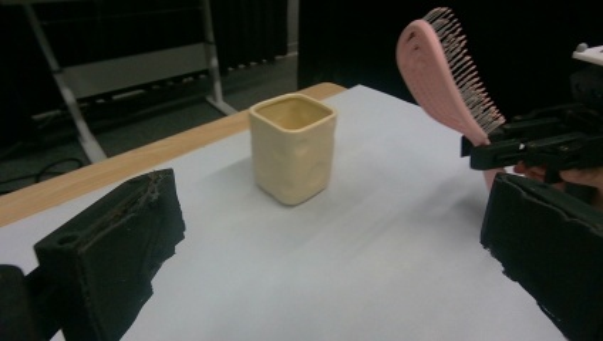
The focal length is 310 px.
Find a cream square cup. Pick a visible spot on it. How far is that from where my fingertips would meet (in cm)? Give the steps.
Where the fingertips would meet: at (327, 191), depth ≈ 11.4 cm
Cream square cup: at (292, 118), depth ≈ 40.6 cm
Ahead = object depth - fingertip depth = 40.6 - 11.4 = 29.2 cm
Right of the fingertips ≈ -2.2 cm
Down from the fingertips ≈ -7.6 cm
Straight-line distance = √(ahead² + right² + down²) = √(29.2² + (-2.2)² + (-7.6)²) = 30.3 cm
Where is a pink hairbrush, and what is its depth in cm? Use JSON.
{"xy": [435, 66], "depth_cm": 23.5}
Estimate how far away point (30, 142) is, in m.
1.47
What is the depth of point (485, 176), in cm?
33.2
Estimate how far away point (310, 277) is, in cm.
30.7
